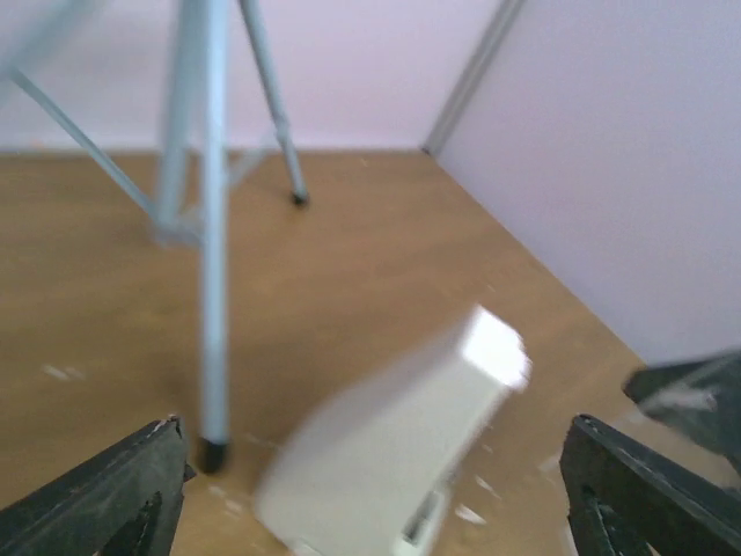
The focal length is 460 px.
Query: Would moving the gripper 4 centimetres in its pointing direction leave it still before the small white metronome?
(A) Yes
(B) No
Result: A
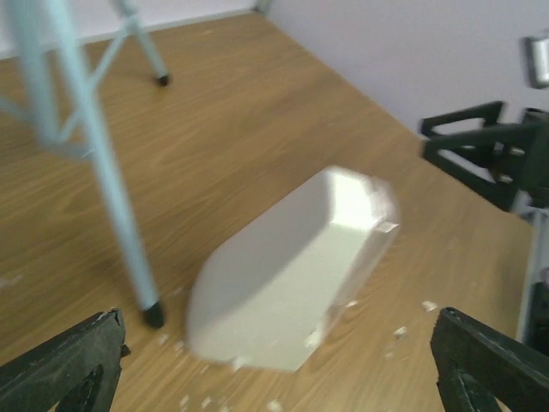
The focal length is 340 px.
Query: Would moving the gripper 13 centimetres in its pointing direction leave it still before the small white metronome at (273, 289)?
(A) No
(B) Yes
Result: A
